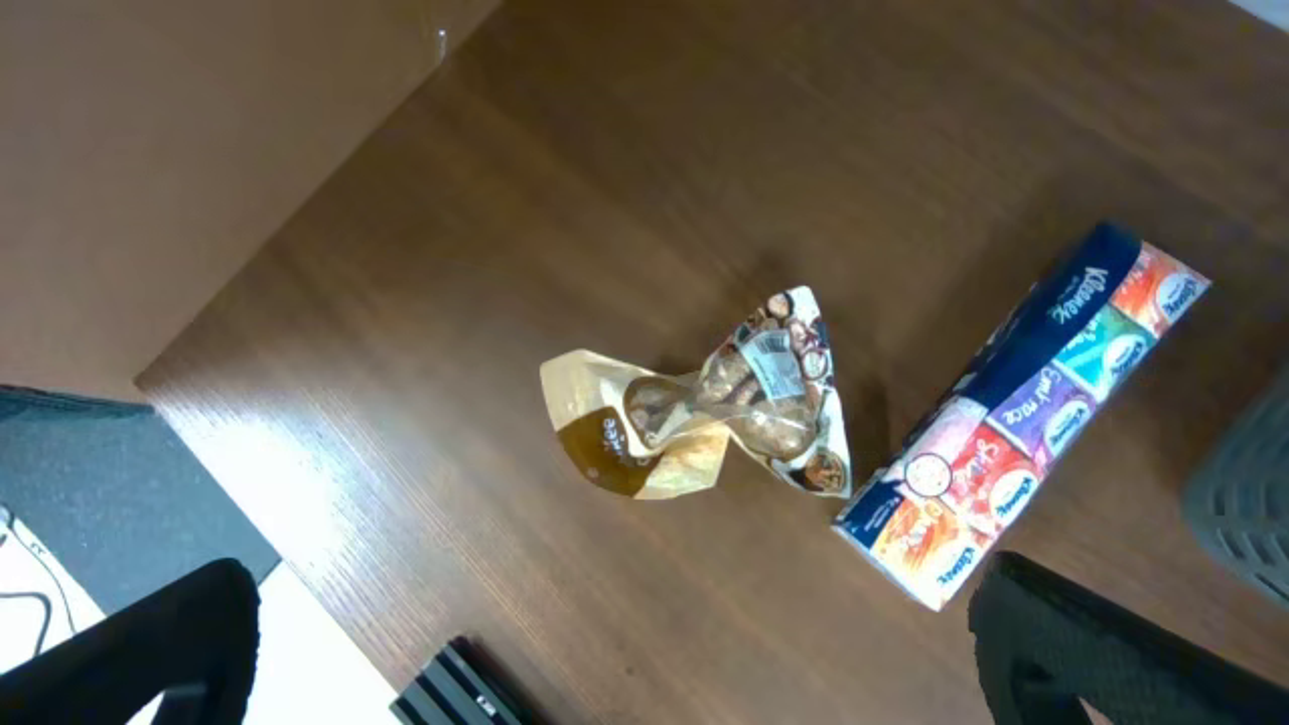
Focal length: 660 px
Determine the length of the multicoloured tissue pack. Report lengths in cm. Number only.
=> 26.5
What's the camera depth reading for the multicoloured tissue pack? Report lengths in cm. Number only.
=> 39.6
